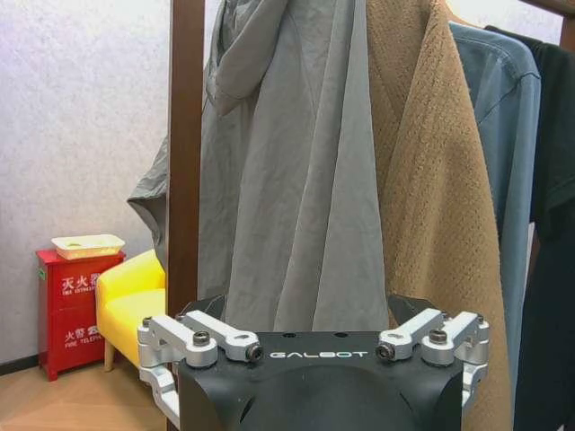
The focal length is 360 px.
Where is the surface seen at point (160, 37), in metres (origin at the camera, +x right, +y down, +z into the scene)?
(-0.720, -1.027, 1.980)

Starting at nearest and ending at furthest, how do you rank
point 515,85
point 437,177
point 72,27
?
point 437,177 < point 515,85 < point 72,27

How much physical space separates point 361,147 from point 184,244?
30.9 centimetres

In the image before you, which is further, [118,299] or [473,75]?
[118,299]

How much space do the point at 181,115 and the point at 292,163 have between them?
18.7 cm

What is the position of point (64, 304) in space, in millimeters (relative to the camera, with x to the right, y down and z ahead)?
(-1086, 410, 1707)

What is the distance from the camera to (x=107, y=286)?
1.727 metres

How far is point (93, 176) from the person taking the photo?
1.852 m

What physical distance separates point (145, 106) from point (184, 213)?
1.758 metres

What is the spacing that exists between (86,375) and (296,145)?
1878mm

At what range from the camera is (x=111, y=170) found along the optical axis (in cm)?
190.8

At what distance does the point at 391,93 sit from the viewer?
0.920 ft

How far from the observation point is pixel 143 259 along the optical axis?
5.929ft

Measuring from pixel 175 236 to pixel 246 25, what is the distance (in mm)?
274

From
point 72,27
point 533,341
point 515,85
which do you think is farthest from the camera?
point 72,27

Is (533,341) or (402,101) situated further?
(533,341)

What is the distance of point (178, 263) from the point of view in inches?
19.20

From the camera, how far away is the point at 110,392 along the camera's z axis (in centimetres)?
161.0

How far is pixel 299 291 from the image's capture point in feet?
1.010

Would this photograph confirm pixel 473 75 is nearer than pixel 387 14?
No

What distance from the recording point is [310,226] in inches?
11.76

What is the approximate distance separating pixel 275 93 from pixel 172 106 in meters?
0.153

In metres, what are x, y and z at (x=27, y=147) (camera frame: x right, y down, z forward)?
(-1.212, -0.337, 1.635)
